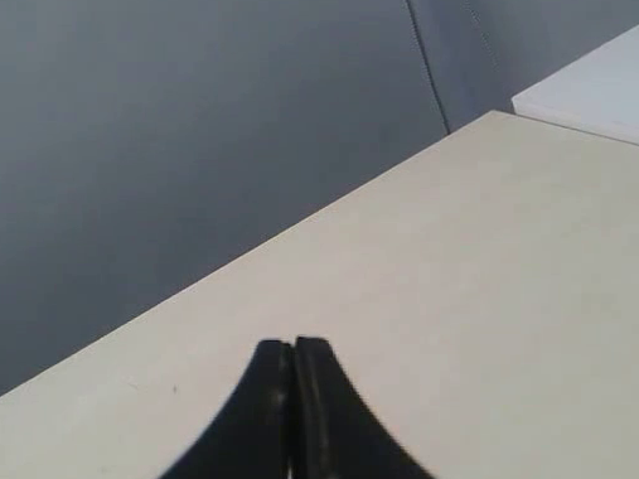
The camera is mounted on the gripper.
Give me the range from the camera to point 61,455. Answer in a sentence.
The camera is separated from point 61,455 by 53.0 cm.
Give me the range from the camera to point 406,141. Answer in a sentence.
The camera is separated from point 406,141 by 100.1 cm.
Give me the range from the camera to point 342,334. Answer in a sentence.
The camera is separated from point 342,334 by 49.6 cm.
